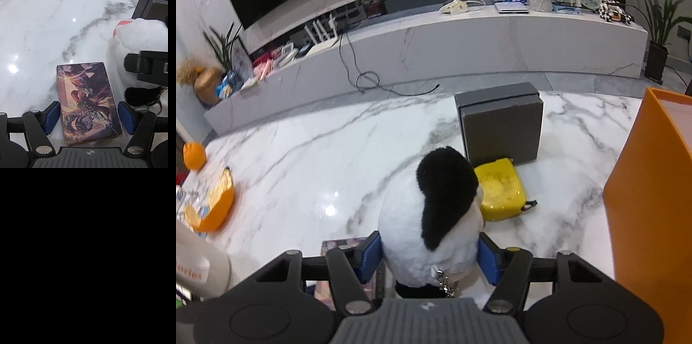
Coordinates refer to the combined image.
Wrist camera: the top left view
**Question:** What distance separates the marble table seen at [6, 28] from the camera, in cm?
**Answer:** 22.0 cm

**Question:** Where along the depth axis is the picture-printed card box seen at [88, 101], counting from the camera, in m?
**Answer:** 0.144 m

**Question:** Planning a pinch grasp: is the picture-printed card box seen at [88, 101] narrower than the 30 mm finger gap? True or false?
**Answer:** False

